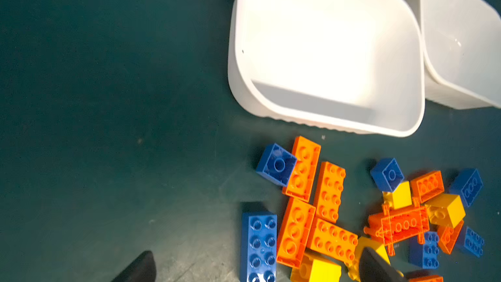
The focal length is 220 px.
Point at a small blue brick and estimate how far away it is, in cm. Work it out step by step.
Location: (276, 164)
Edge pixels: (261, 157), (292, 171)
Size in the image = √((292 − 261)² + (171 − 157)²) = 34 px
Real size ≈ 3.6 cm
Distance from the camera = focal length × real size ÷ size in the image = 220 × 3.6 ÷ 34 = 23.3 cm
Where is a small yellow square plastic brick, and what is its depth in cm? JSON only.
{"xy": [316, 277], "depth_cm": 22.4}
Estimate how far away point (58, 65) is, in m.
0.181
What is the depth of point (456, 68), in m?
0.424
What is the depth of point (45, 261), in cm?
16.6
